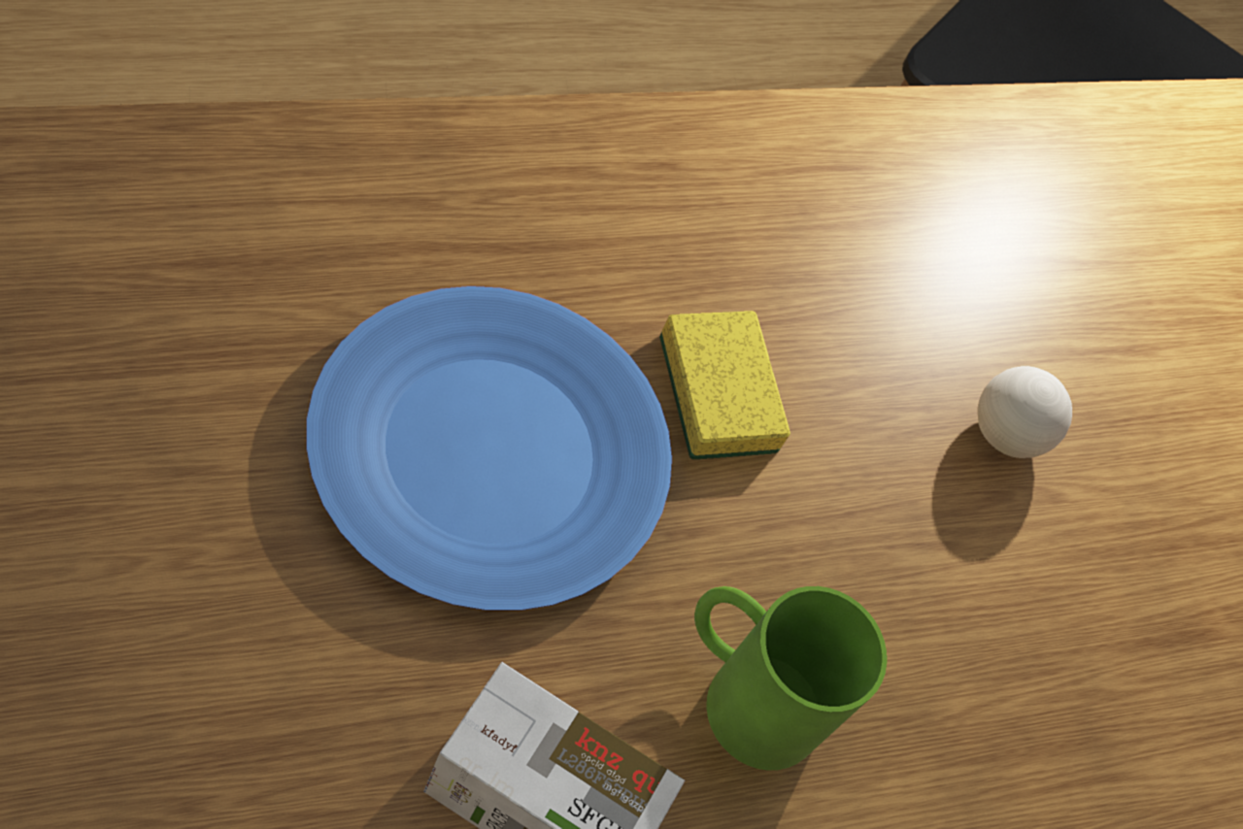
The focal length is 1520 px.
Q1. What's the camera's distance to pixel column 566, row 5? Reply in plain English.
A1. It's about 248.6 cm away.

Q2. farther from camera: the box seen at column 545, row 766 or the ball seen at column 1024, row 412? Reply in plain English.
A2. the ball

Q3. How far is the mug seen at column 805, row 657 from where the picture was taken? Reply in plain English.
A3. I'd estimate 97.2 cm.

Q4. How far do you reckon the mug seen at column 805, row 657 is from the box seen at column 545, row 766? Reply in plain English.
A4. approx 20.9 cm

